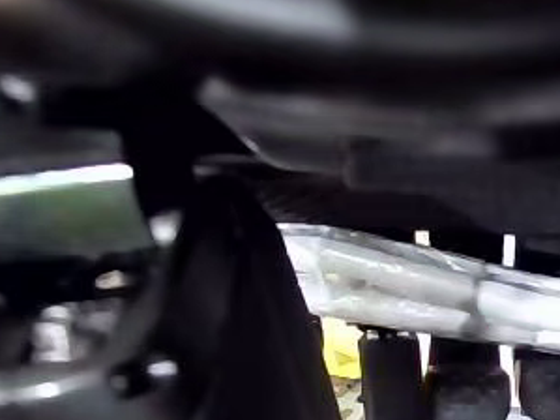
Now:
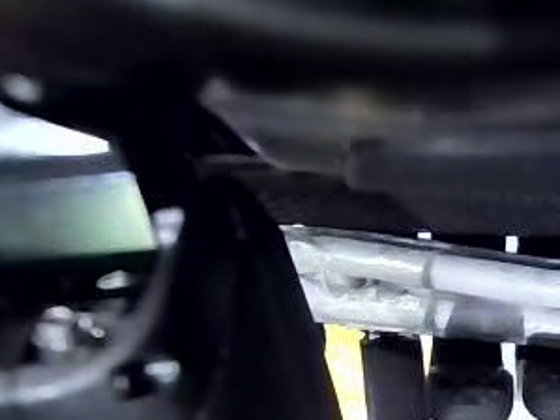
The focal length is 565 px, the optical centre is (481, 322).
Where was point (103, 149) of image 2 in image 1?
moved
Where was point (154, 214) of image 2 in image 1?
moved
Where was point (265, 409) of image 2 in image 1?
on the gripper
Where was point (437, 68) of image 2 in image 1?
on the gripper
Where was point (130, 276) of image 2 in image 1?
on the gripper
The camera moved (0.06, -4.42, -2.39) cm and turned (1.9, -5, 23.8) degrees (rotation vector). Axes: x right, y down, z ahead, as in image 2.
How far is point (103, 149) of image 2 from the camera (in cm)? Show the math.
In image 1: it moved, so can't triangulate
Depth by eye ≈ 4.5 cm
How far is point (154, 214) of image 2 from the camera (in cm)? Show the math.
In image 1: it moved, so can't triangulate
Depth by eye ≈ 4.6 cm
